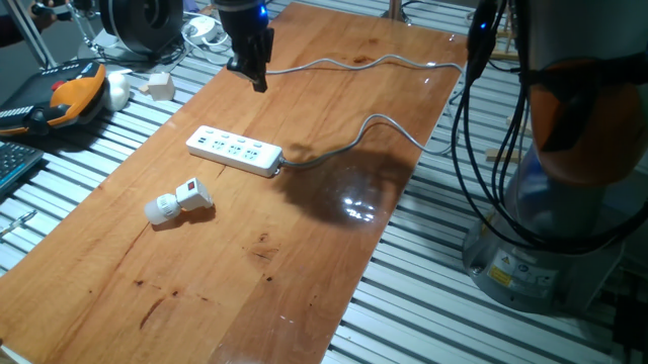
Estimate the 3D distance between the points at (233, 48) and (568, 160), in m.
0.51
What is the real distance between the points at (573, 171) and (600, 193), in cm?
4.5
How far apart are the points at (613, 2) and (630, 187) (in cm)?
20.5
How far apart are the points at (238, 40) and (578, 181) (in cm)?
52.2
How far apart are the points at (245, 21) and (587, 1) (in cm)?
46.2
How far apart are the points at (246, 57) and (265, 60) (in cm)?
6.1
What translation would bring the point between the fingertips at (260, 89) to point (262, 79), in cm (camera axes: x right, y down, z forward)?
0.5, -1.6, -1.4
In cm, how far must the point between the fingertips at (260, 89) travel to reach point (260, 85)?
2.3
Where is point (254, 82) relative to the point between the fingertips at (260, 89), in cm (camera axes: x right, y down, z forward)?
-0.6, -0.6, -3.2
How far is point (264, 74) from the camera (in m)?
0.83
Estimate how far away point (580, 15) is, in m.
0.46
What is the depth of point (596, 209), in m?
0.65
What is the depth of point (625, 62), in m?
0.46
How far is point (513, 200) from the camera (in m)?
0.69
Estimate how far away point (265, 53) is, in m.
0.80
